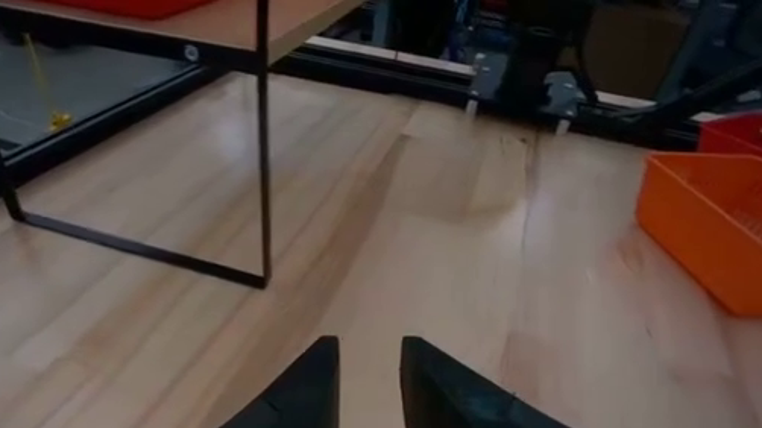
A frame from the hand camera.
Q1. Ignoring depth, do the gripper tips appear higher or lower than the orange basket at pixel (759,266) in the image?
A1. lower

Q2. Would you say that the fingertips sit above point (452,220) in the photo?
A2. no

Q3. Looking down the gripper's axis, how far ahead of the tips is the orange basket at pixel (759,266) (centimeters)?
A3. 20.2 cm

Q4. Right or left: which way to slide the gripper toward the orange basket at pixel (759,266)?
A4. right

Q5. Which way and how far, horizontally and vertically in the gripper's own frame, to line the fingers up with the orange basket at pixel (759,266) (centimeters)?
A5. 26.5 cm right / 4.4 cm down

